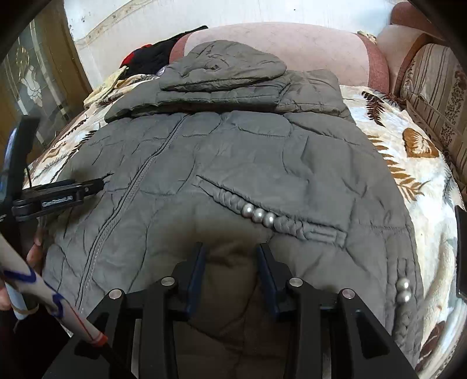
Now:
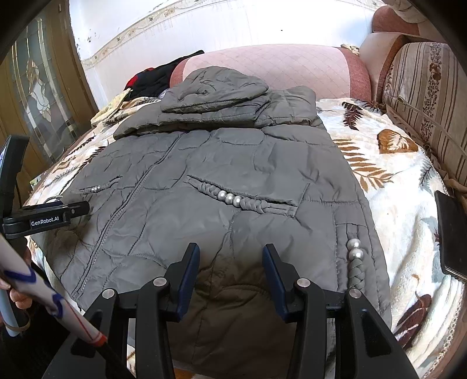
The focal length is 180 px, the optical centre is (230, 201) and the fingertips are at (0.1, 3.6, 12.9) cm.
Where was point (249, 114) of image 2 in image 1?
[271, 97]
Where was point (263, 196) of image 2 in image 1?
[304, 215]
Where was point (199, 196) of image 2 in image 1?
[217, 209]
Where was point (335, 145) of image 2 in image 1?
[374, 147]
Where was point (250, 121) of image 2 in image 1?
[272, 104]
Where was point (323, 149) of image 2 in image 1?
[365, 152]
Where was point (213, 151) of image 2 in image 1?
[228, 141]
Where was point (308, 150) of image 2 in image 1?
[350, 152]
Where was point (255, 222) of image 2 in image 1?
[300, 255]
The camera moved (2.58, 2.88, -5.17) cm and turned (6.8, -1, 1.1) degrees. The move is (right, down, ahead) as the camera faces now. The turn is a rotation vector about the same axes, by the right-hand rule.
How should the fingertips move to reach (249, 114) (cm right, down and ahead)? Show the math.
In image 1: (271, 97)
Lens distortion: too large to triangulate
Estimated depth ≈ 28.0 cm
Right of the camera ≈ 3.1 cm
Down from the camera ≈ -14.8 cm
From the fingertips = (right, down, depth) - fingertips = (3.1, -14.8, 28.0) - (0.1, 3.6, 12.9) = (3.0, -18.4, 15.1) cm
Would closing now pinch that exact spot? no
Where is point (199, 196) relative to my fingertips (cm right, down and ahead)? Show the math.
In image 1: (217, 209)
Lens distortion: small
Corrected for the turn = (217, 209) rotated by (-6.8, 1, -1.1) degrees = (220, 231)
Parallax in y = 231 - 196 = 35 px
Pixels from centre = 231 - 201 = 30 px
Depth = (focal length · move down - pixels from centre · move ahead) / parallax = (180 · 2.88 - 30 · (-5.17)) / 35 = (518.4 - (-155.1)) / 35 = 673.5 / 35 = 19.2 cm
Right of the camera = (x - centre x) · depth / focal length = (199 - 230) · 19.2 / 180 = -3.3 cm
Down from the camera = (y - centre y) · depth / focal length = (196 - 201) · 19.2 / 180 = -0.5 cm
From the fingertips = (right, down, depth) - fingertips = (-3.3, -0.5, 19.2) - (0.1, 3.6, 12.9) = (-3.4, -4.1, 6.3) cm
Would closing now pinch that exact spot? no
